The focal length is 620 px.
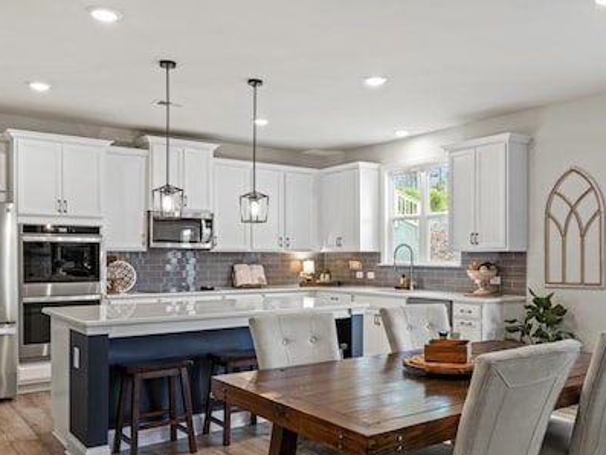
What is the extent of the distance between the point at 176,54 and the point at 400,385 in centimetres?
282

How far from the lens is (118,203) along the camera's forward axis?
6376 mm

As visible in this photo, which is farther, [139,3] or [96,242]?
[96,242]

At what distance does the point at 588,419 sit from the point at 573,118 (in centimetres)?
353

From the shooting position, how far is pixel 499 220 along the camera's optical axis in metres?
5.49

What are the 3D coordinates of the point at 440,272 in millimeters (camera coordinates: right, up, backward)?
(1482, -487, -6529)

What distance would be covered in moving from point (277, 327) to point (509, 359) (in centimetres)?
143

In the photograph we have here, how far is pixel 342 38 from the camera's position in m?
3.92

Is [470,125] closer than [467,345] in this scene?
No

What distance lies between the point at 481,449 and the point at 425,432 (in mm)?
186

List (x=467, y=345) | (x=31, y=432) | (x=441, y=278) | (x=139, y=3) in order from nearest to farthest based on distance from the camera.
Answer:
(x=467, y=345)
(x=139, y=3)
(x=31, y=432)
(x=441, y=278)

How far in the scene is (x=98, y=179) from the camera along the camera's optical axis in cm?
607

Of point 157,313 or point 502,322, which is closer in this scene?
point 157,313

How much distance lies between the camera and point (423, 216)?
677cm

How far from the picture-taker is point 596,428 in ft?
7.83

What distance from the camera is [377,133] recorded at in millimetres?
6722

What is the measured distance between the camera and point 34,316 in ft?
18.4

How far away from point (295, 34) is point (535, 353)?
2629 mm

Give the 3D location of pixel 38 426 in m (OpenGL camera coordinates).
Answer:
(-1.93, -1.46, -4.57)

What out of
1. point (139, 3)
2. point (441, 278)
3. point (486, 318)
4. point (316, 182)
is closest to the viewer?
point (139, 3)

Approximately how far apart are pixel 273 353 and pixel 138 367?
1184mm

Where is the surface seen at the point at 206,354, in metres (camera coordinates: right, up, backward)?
(-0.67, -0.89, -4.31)

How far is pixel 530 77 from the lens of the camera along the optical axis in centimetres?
460
